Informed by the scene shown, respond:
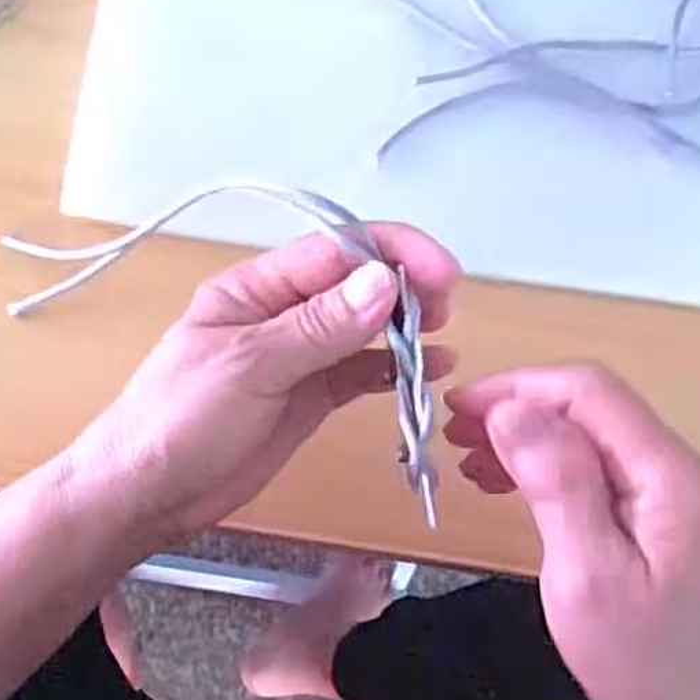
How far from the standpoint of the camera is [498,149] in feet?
1.410

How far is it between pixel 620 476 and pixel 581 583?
34 mm

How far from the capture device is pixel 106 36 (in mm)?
401

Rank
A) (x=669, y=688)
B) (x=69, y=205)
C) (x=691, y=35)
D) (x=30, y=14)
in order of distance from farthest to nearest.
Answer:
(x=691, y=35)
(x=30, y=14)
(x=69, y=205)
(x=669, y=688)

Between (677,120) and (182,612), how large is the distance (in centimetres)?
76.3

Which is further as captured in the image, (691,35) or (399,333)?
(691,35)

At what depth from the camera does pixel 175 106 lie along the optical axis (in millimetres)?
401

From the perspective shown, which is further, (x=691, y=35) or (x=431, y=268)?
(x=691, y=35)

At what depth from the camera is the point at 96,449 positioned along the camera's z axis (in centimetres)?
26.7

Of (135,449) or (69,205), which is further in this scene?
(69,205)

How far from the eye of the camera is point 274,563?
3.485 ft

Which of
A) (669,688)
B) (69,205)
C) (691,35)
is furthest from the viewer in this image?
(691,35)

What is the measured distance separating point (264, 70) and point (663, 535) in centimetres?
27.8

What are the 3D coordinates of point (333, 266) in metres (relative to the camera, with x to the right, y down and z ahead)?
(-0.007, -0.026, 0.285)

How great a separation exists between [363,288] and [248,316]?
0.124 feet

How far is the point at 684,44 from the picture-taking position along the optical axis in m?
0.466

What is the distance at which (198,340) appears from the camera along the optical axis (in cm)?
27.3

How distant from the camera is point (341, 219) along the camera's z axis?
27.8 cm

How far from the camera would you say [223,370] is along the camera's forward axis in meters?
0.265

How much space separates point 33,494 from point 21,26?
255 millimetres

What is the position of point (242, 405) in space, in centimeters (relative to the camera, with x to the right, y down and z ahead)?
(-3.5, 1.8, 26.4)

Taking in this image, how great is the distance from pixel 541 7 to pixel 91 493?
1.106 feet

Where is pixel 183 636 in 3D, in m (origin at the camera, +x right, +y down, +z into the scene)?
(-0.201, 0.347, 0.975)
